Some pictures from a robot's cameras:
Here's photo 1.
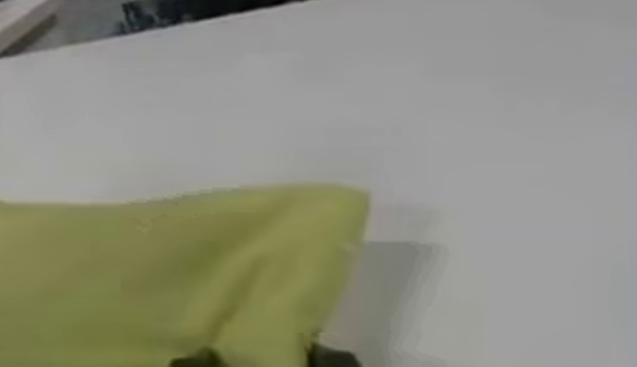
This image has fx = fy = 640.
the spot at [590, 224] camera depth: 27.7 cm.
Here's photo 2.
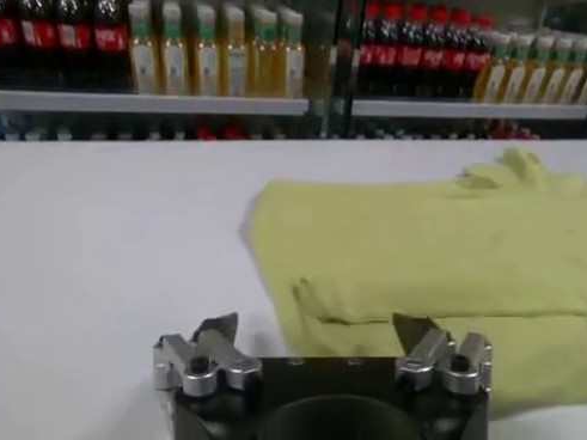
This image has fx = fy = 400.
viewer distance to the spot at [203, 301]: 26.5 cm.
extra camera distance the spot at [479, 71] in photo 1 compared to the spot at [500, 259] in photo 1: 14.4 cm.
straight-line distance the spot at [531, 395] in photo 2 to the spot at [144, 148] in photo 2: 45.0 cm.
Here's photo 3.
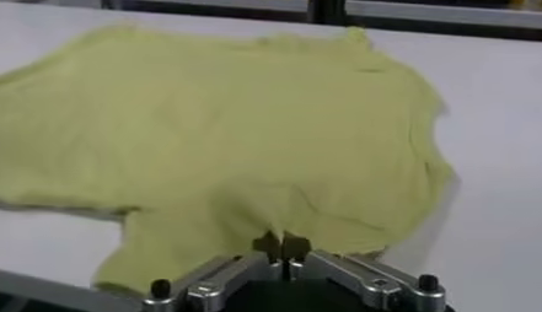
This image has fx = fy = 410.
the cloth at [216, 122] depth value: 40.5 cm.
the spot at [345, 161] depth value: 35.7 cm.
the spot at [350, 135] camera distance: 39.2 cm.
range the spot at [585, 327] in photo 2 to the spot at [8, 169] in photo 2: 52.7 cm.
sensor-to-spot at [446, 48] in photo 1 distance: 45.3 cm.
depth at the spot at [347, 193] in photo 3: 31.9 cm.
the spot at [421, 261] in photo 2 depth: 33.0 cm.
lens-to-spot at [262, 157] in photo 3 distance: 35.8 cm.
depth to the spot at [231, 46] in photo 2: 95.5 cm.
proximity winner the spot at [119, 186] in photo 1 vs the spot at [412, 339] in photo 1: The spot at [412, 339] in photo 1.
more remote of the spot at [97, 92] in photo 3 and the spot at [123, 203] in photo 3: The spot at [97, 92] in photo 3.
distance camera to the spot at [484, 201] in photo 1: 30.4 cm.
